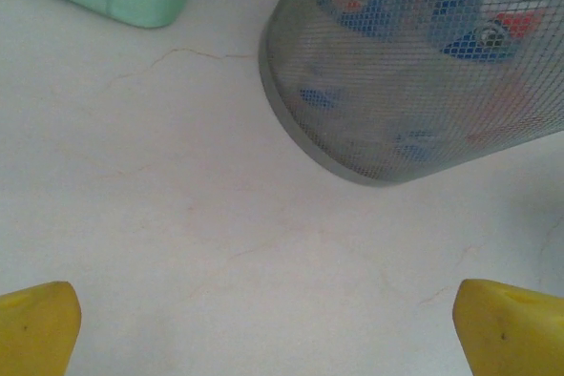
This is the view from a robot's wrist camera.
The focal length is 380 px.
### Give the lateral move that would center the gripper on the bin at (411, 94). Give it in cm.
right 8.9

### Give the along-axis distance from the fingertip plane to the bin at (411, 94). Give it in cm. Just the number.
15.1

